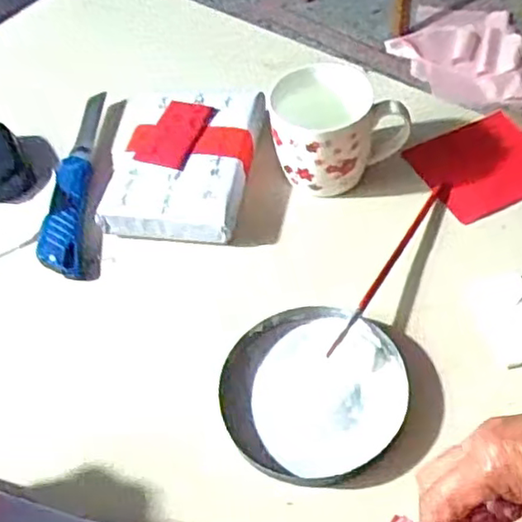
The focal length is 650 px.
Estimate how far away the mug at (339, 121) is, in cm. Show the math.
Opposite edges: (269, 124), (411, 124)
Actual span ≈ 11.8 cm
Apparent span = 411 - 269 = 142 px
Depth = focal length * actual span / apparent span = 650 * 11.8 / 142 = 54.0 cm
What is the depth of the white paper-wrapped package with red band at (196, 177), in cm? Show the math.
Opposite edges: (112, 152), (255, 152)
Actual span ≈ 12.3 cm
Apparent span = 255 - 112 = 143 px
Depth = focal length * actual span / apparent span = 650 * 12.3 / 143 = 55.9 cm
